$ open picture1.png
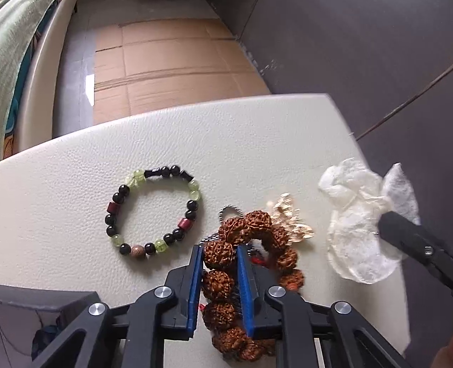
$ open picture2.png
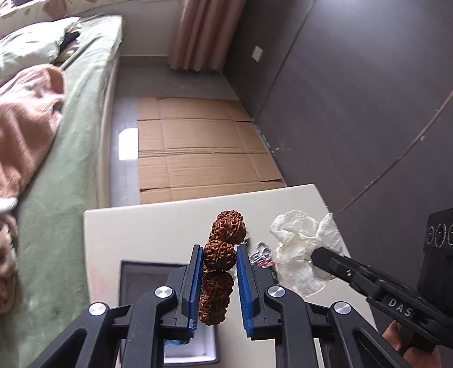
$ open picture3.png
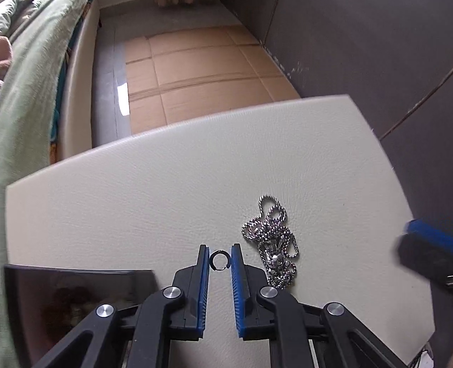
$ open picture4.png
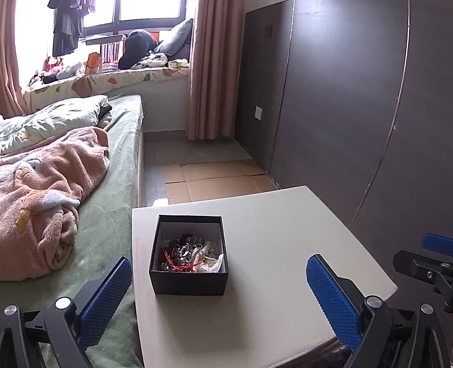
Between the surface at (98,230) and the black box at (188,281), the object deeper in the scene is the surface at (98,230).
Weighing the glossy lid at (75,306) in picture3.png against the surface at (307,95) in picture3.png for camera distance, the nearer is the glossy lid at (75,306) in picture3.png.
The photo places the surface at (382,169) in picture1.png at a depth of 50.2 centimeters.
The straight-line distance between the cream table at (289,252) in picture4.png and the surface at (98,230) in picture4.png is 36.8 centimeters.
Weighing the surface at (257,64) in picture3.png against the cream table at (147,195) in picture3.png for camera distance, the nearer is the cream table at (147,195) in picture3.png.
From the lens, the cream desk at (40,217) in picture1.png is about 11.3 centimeters away.
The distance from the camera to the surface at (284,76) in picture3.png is 90.3 centimeters.
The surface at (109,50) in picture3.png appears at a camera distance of 86.5 centimeters.
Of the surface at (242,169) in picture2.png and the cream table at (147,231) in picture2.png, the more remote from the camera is the surface at (242,169) in picture2.png.
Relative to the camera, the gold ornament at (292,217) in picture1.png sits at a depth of 17.0 centimeters.
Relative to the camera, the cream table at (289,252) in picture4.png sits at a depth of 37.7 centimeters.
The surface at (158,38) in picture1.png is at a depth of 82.3 centimeters.
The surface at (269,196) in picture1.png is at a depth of 17.1 centimeters.
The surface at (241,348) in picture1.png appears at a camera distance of 9.6 centimeters.
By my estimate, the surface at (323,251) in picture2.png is 17.3 centimeters from the camera.
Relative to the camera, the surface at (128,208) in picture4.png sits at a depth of 45.0 centimeters.
